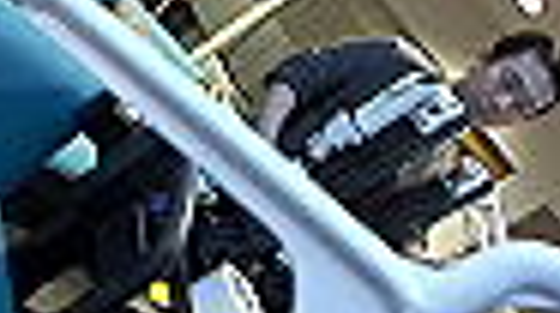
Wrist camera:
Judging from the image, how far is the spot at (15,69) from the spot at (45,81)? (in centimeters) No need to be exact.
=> 6 cm
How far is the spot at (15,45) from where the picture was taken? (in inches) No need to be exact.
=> 36 in
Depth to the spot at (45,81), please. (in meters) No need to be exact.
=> 0.98 m
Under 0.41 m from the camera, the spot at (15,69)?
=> no
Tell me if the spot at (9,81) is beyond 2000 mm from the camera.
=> no
